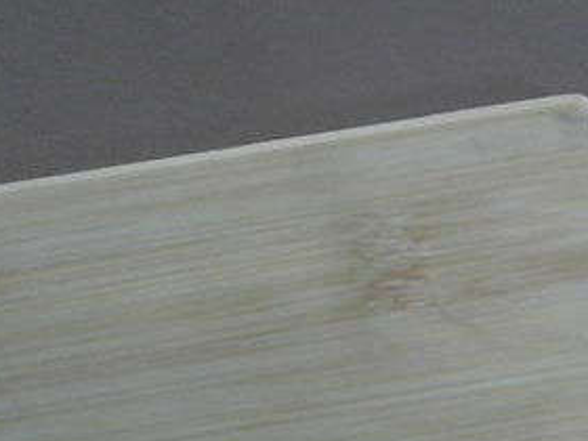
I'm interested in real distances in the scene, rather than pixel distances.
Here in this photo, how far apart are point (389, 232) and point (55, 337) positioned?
2.48 inches

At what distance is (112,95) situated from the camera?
0.199m

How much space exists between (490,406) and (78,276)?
0.257ft

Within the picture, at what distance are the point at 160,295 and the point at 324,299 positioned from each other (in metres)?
0.030

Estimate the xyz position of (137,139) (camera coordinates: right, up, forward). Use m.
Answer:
(-0.030, 0.016, 0.198)

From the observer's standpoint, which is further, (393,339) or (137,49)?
(137,49)

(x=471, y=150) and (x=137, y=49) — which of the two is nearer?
(x=471, y=150)

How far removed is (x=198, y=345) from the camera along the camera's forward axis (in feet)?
0.594

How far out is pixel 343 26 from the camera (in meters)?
0.196

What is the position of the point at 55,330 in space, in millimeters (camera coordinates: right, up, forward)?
(-42, -20, 184)

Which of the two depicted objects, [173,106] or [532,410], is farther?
[173,106]

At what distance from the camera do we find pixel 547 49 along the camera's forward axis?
19.2cm

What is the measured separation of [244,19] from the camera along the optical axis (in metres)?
0.198

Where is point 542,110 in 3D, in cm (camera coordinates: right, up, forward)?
(4.6, 2.1, 17.7)

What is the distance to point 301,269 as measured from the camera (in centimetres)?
18.0

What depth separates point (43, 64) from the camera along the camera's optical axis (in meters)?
0.201

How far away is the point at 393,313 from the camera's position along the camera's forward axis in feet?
0.583

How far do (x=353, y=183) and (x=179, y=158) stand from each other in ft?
0.107

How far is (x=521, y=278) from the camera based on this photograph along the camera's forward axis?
0.577ft

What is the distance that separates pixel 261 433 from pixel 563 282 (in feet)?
0.201

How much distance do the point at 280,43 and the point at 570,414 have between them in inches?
3.60
